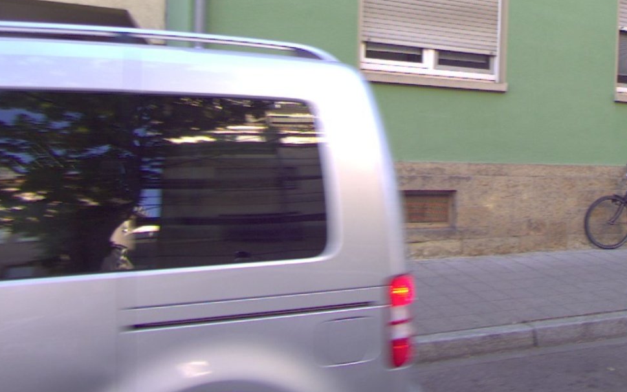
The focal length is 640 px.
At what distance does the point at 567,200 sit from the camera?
804 centimetres

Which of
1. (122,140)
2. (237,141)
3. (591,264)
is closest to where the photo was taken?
(122,140)

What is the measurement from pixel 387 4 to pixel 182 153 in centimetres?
562

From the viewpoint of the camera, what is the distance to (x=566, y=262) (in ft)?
23.7

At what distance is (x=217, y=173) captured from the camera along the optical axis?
82.1 inches

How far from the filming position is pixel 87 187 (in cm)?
228

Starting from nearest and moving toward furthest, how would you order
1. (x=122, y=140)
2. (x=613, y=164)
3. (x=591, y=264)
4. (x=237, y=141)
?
1. (x=122, y=140)
2. (x=237, y=141)
3. (x=591, y=264)
4. (x=613, y=164)

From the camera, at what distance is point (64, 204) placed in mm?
2396

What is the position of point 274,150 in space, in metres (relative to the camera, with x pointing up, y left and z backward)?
(0.15, 0.12, -2.19)

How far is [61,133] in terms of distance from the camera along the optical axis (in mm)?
2168

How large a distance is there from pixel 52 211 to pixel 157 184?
36 centimetres

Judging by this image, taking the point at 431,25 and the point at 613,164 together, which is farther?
the point at 613,164

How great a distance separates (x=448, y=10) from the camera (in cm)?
742

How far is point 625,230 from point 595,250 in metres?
0.48

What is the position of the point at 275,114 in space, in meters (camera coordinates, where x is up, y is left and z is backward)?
(0.26, 0.12, -2.16)

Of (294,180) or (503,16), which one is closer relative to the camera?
(294,180)

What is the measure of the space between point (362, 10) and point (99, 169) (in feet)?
16.9

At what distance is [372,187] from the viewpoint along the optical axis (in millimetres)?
2196

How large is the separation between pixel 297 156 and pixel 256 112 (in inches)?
8.9

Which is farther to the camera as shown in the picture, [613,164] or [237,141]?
[613,164]

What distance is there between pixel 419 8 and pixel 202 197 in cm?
586

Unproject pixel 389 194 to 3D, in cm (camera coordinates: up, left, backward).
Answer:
(0, -26, -220)

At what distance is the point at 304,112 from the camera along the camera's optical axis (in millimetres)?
2220
